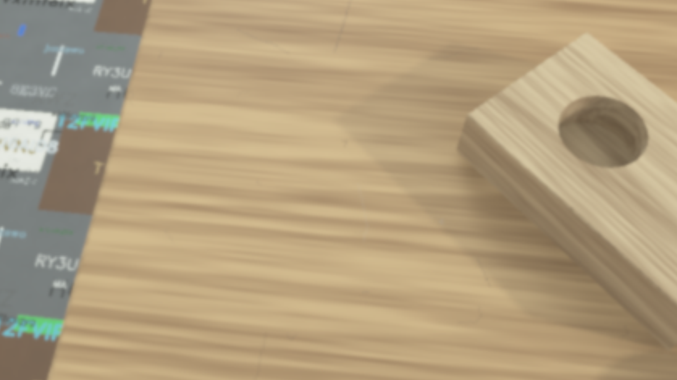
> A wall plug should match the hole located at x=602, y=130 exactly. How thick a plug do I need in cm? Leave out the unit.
3.0
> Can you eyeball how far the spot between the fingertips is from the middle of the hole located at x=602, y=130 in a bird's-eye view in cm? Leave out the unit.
18.8
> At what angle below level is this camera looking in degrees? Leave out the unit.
58
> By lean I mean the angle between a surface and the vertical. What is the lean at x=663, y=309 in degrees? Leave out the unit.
0
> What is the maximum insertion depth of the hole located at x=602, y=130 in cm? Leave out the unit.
1.6
